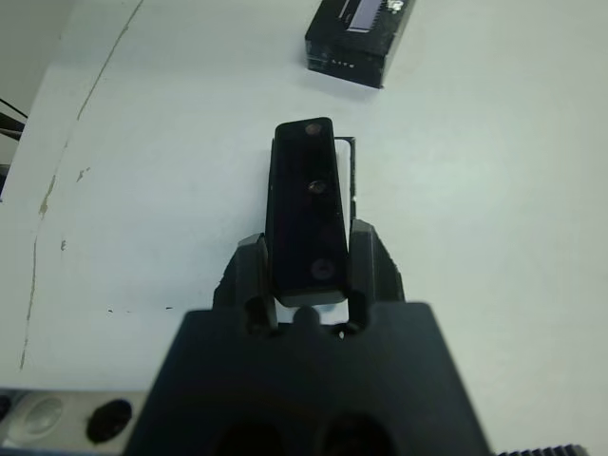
Which is nearest the camera out of the surface at (256, 55) and the box at (352, 174)?
The box at (352, 174)
Where along the depth axis is the surface at (347, 59), counting from the camera? No need to be exact. Don't use digits.
Eighteen centimetres
What's the depth of the surface at (454, 195) in this frame? No need to be exact. Don't use digits.
Seventeen centimetres
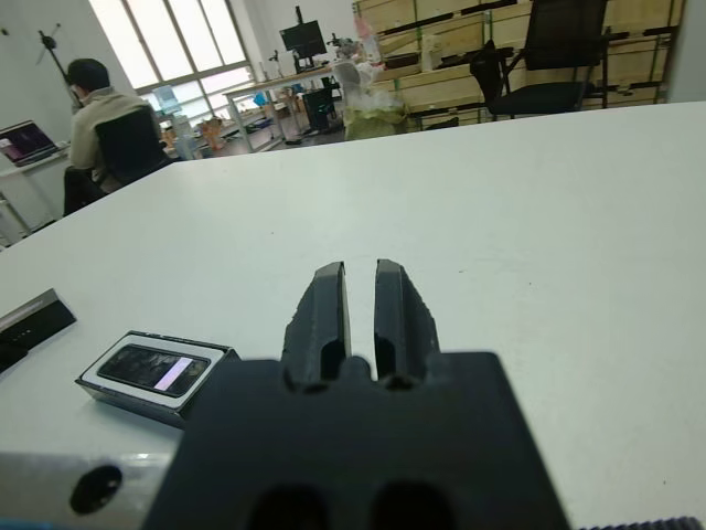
Which is nearest the camera out of the surface at (40, 16) and the surface at (78, 190)?
The surface at (78, 190)
Where along the depth axis is the person at (88, 124), counting from the camera? No need to be exact. Don't use digits.
One hundred eighty-four centimetres
What's the depth of the surface at (542, 417) in this frame? No need to be exact. Don't use digits.
Fifteen centimetres
